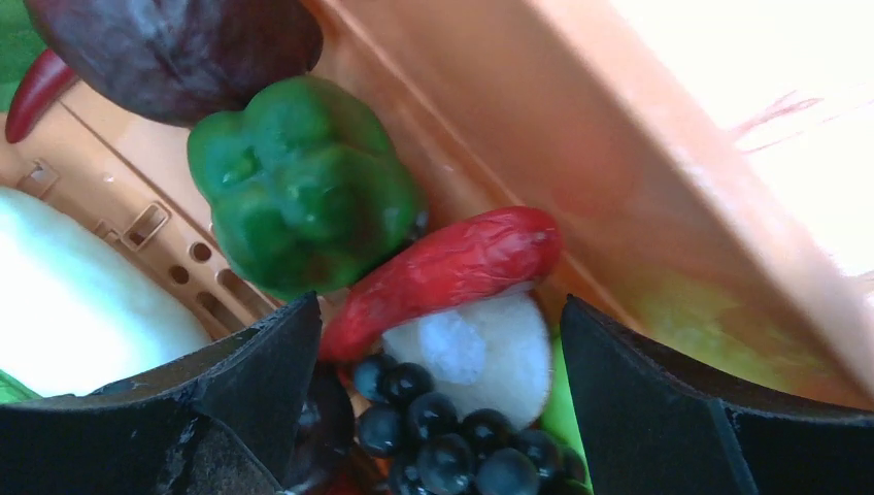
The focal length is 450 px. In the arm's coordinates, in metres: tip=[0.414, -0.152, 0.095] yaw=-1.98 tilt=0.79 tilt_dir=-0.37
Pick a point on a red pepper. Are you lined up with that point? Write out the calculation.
Red pepper: at (471, 262)
Spot straight below the gripper: (440, 303)
Offset right in the image ≈ 0.009 m
Offset up in the image ≈ 0.017 m
Image right, in the arm's axes = (cos(yaw), sin(yaw)) = (cos(-1.98), sin(-1.98)) = (-0.398, -0.917)
Image up, in the arm's axes = (-sin(yaw), cos(yaw)) = (0.917, -0.398)
Move = offset right * image right + offset up * image up = 0.009 * (-0.398, -0.917) + 0.017 * (0.917, -0.398) = (0.012, -0.015) m
Target = tip + move = (0.414, -0.152) + (0.012, -0.015) = (0.426, -0.167) m
Distance to move = sqrt(0.012^2 + (-0.015)^2) = 0.019 m
Lined up (within 0.02 m)? 0.019 < 0.02, so yes
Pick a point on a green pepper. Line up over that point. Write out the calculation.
Green pepper: at (304, 180)
Spot straight below the gripper: (440, 303)
Offset right in the image ≈ -0.035 m
Offset up in the image ≈ 0.038 m
Image right, in the arm's axes = (cos(yaw), sin(yaw)) = (cos(-1.98), sin(-1.98)) = (-0.398, -0.917)
Image up, in the arm's axes = (-sin(yaw), cos(yaw)) = (0.917, -0.398)
Move = offset right * image right + offset up * image up = -0.035 * (-0.398, -0.917) + 0.038 * (0.917, -0.398) = (0.049, 0.017) m
Target = tip + move = (0.414, -0.152) + (0.049, 0.017) = (0.463, -0.135) m
Distance to move = sqrt(0.049^2 + 0.017^2) = 0.052 m
Lined up before the move (within 0.02 m)? 0.052 >= 0.02, so no
